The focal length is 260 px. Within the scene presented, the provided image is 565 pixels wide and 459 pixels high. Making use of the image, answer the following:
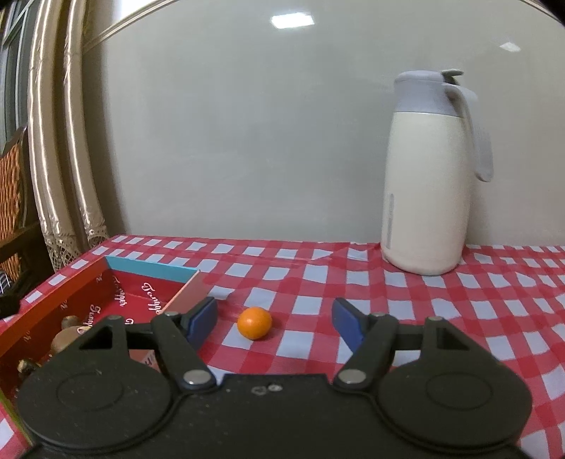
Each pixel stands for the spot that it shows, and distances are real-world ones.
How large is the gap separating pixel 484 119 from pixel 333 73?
0.253 meters

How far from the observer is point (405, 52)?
306 millimetres

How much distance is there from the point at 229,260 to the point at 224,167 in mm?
188

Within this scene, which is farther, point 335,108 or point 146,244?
point 146,244

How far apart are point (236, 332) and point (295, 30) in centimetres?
46.4

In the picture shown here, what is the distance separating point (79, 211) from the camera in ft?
1.731

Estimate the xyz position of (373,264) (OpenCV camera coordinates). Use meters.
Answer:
(0.138, 0.035, 0.349)

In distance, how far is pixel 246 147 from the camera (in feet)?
1.483

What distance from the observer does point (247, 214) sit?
504 millimetres

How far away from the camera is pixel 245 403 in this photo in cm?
4.9

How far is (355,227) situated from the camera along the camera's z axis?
45.3 centimetres

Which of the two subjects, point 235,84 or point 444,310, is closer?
point 444,310

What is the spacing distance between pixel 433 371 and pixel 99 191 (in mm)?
748

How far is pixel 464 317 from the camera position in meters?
0.223

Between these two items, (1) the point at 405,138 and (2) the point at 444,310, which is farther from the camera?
(1) the point at 405,138

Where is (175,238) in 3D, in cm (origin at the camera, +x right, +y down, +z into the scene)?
(-20.0, -0.2, 50.5)

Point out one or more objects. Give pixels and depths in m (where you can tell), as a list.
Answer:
- cream thermos jug [427, 190]: 0.272 m
- box [46, 300]

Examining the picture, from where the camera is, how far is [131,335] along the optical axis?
80 mm
